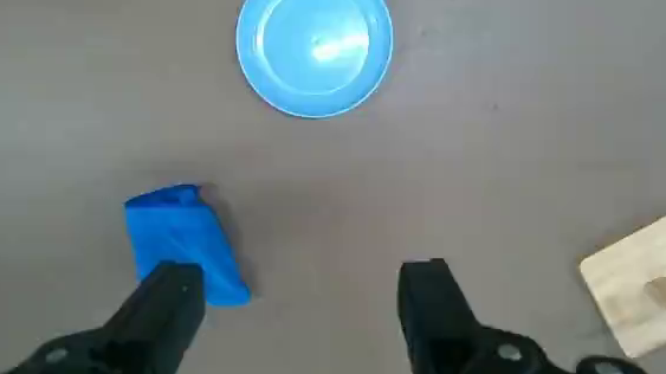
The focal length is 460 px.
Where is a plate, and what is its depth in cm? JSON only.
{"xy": [315, 26], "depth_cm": 59.1}
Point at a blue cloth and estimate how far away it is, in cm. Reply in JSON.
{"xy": [173, 226], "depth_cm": 58.8}
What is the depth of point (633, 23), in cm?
59.2
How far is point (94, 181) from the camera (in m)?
0.619
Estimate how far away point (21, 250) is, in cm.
63.0
